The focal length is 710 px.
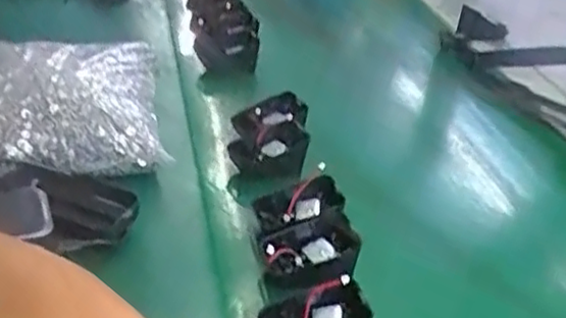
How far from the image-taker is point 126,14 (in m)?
0.940

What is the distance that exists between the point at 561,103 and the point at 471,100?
0.445ft

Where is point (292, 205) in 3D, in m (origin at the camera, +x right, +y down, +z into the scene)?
(0.008, 0.038, 0.579)

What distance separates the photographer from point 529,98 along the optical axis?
86.7cm

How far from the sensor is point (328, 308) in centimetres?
46.4

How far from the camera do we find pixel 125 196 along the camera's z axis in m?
0.547

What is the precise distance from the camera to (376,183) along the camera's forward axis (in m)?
0.982

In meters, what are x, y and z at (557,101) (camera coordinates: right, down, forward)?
(0.326, -0.068, 0.848)

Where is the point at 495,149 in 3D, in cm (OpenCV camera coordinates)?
(23.2, -1.1, 77.9)

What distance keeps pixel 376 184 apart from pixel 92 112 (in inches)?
19.49

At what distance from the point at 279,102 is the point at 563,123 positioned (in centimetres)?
32.9

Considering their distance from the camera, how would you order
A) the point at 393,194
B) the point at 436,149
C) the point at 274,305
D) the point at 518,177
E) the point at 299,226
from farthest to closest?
the point at 393,194
the point at 436,149
the point at 518,177
the point at 299,226
the point at 274,305

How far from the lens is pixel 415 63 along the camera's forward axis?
849mm

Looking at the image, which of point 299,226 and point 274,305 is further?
point 299,226

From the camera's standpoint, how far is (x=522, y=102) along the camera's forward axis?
0.862 m

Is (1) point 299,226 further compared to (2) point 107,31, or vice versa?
(2) point 107,31

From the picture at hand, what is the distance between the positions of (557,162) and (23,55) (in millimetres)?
551

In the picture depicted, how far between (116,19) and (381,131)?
15.28 inches

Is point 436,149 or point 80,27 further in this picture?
point 80,27

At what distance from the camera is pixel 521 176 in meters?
0.765

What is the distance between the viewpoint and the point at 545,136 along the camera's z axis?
760 mm

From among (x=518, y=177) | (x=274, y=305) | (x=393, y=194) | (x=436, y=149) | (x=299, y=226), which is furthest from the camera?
(x=393, y=194)

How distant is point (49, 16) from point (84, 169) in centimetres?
53.0
